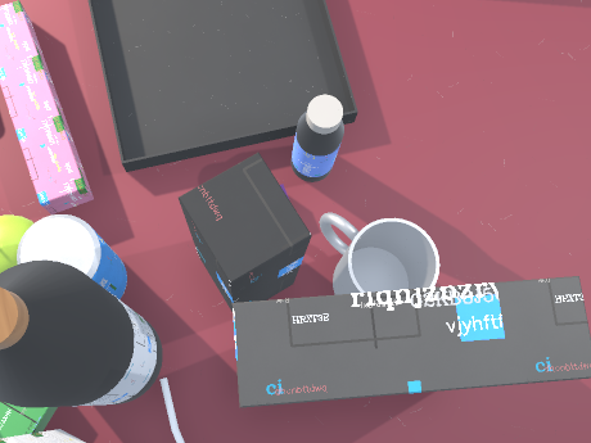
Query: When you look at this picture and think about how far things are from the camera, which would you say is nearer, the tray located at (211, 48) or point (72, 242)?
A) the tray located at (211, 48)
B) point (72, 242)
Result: B)
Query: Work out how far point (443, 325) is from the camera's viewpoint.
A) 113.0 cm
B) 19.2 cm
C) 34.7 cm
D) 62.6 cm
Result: C)
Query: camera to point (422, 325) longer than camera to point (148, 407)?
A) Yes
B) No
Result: B)
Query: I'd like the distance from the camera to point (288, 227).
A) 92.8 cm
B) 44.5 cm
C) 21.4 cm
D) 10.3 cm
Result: B)
